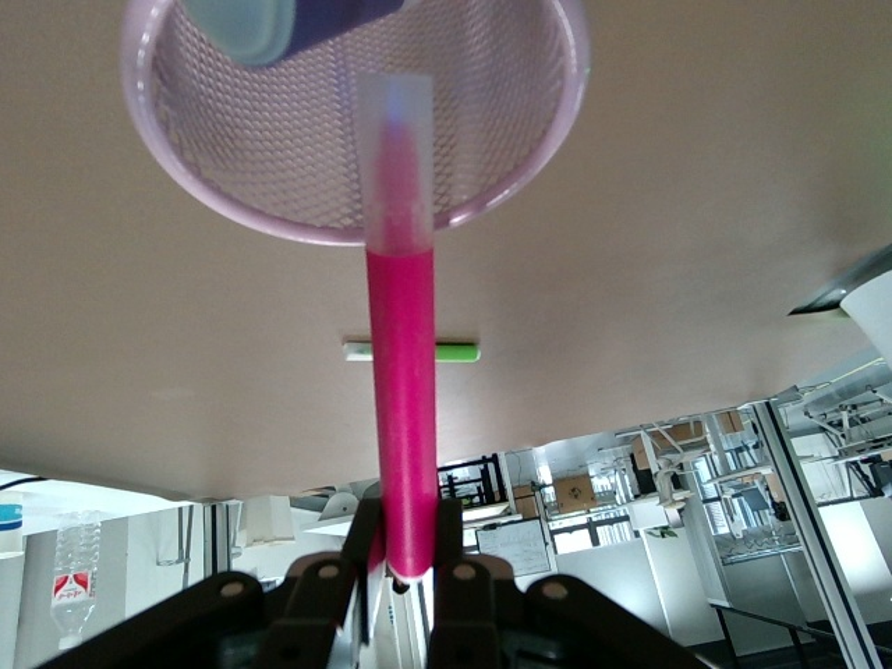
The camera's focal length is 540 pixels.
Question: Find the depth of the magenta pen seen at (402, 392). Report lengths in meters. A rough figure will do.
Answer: Somewhere near 0.13 m.

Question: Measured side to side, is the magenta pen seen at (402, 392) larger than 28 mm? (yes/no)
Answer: No.

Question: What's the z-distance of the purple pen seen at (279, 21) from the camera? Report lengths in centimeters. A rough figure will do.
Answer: The camera is 7 cm from the purple pen seen at (279, 21).

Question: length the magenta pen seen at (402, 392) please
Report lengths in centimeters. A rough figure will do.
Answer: Best guess, 12 cm.

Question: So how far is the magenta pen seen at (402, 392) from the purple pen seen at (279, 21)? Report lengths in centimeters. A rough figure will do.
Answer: Estimated: 8 cm.

